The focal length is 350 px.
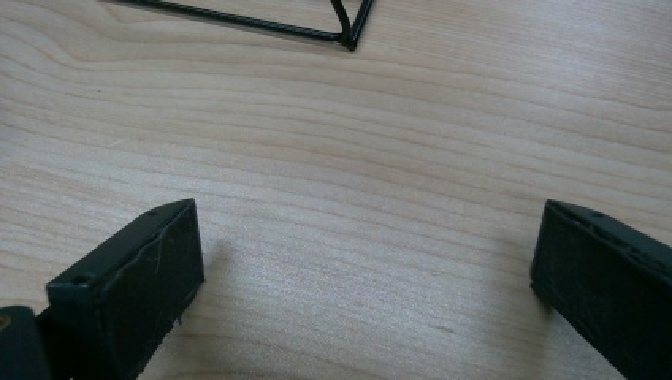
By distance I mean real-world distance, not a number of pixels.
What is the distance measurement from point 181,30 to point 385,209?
0.113m

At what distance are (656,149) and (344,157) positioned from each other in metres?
0.104

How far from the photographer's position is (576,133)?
11.7 cm

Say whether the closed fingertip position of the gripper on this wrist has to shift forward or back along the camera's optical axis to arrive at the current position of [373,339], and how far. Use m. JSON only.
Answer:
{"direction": "back", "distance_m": 0.023}

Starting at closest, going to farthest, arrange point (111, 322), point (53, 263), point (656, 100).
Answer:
point (111, 322)
point (53, 263)
point (656, 100)

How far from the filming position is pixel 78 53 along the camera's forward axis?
13.6cm

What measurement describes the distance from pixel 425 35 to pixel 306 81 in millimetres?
53

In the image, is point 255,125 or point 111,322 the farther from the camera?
point 255,125

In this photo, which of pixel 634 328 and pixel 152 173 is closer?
pixel 634 328

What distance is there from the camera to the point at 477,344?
0.290ft

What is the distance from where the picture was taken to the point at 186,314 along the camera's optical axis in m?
0.092

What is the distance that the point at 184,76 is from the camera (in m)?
0.130

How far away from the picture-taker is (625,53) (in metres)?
0.133

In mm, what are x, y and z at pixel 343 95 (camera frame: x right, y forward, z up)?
(3, 125, 34)

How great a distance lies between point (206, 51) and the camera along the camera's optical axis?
0.136 metres

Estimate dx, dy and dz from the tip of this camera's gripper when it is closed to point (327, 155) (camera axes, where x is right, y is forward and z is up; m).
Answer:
(-0.011, 0.001, 0.018)

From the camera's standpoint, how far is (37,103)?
0.125 m

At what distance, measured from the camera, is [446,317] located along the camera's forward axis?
0.091 meters

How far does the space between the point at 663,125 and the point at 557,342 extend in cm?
8.8

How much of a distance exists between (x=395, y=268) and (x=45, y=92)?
0.141 m

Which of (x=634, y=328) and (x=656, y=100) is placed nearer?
(x=634, y=328)

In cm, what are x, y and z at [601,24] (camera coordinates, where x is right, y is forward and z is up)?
(11.0, 14.1, 6.8)

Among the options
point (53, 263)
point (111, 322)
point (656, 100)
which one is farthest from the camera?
point (656, 100)

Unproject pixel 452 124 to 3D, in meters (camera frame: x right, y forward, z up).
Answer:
(0.040, 0.119, 0.023)

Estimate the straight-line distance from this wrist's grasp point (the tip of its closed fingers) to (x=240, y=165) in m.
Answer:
0.042

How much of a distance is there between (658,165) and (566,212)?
2.59 inches

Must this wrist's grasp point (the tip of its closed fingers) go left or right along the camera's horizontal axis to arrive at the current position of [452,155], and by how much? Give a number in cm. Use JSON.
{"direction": "right", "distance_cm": 3.0}
